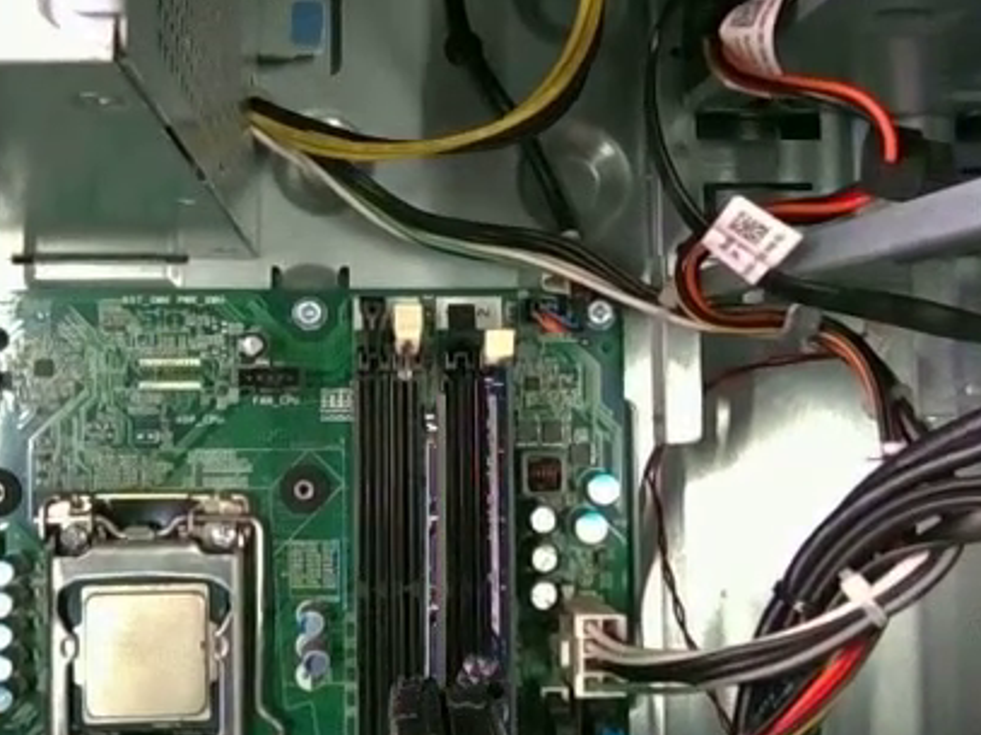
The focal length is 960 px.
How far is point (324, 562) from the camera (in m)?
0.236
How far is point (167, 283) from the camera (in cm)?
23.9
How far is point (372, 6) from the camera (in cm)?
25.3
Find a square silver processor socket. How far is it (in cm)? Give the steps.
Pixel: (143, 656)
Opposite edges: (143, 586), (143, 724)
Apparent size = 724 − 586 = 138 px
Real size ≈ 3.3 cm
Depth = focal length × real size / apparent size = 960 × 3.3 / 138 = 23.0 cm
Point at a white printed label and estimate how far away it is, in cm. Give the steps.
Pixel: (750, 242)
Opposite edges: (719, 218), (780, 262)
Apparent size = √((780 − 719)² + (262 − 218)²) = 75 px
Real size ≈ 1.3 cm
Depth = focal length × real size / apparent size = 960 × 1.3 / 75 = 16.6 cm
